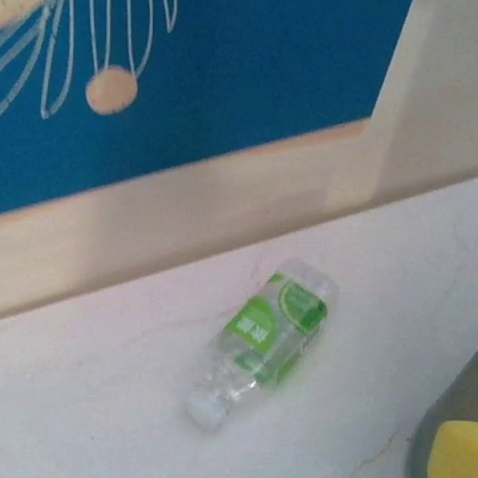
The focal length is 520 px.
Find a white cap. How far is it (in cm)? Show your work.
Location: (206, 408)
Endpoints: (193, 394), (221, 422)
Size in pixels = √((221 - 193)² + (422 - 394)²) = 40 px
Physical size ≈ 3.0 cm
Distance = focal length × physical size / size in pixels = 520 × 3.0 / 40 = 39.0 cm
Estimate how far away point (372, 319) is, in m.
0.48
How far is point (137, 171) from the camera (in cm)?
41.9
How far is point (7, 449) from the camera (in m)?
0.42
